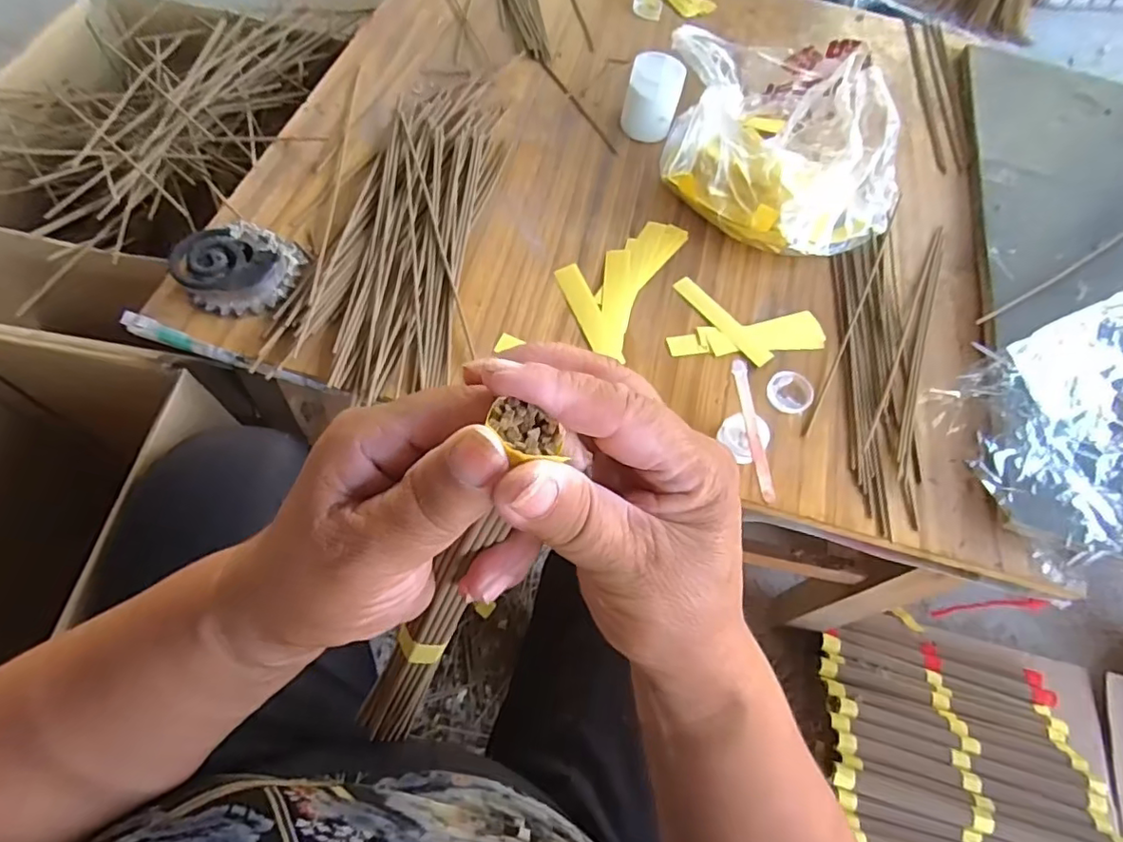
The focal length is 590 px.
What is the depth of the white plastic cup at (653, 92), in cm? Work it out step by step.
Edges: (664, 52), (641, 142)
Physical size ≈ 9.8 cm
Apparent size = √((664 - 641)² + (142 - 52)²) = 93 px
Distance = focal length · physical size / apparent size = 590 · 9.8 / 93 = 62.2 cm
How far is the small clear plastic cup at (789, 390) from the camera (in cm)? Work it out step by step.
Edges: (765, 392), (814, 393)
Physical size ≈ 4.2 cm
Apparent size = √((814 - 765)² + (393 - 392)²) = 49 px
Distance = focal length · physical size / apparent size = 590 · 4.2 / 49 = 50.6 cm
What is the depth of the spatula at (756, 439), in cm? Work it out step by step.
Edges: (736, 358), (768, 503)
Physical size ≈ 11.6 cm
Apparent size = √((768 - 736)² + (503 - 358)²) = 148 px
Distance = focal length · physical size / apparent size = 590 · 11.6 / 148 = 46.2 cm
